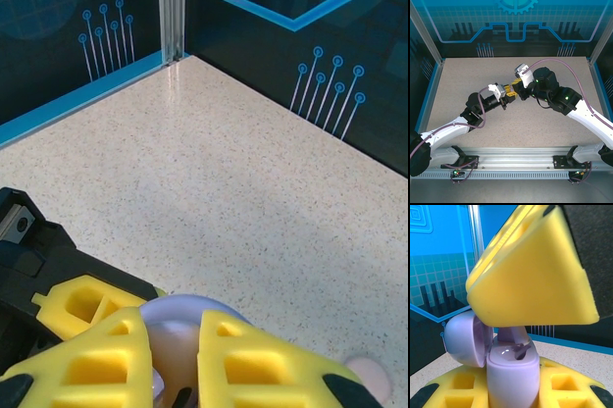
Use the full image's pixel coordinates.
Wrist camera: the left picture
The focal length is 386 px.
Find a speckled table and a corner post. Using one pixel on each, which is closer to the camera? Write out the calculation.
Speckled table: at (248, 176), depth ≈ 61.5 cm
Corner post: at (171, 11), depth ≈ 81.0 cm
Compare the depths: 61.5 < 81.0
Closer to the camera: speckled table
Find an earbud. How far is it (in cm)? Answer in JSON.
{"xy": [174, 343], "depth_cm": 9.7}
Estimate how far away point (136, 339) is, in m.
0.076
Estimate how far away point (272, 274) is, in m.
0.502
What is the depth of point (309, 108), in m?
0.691
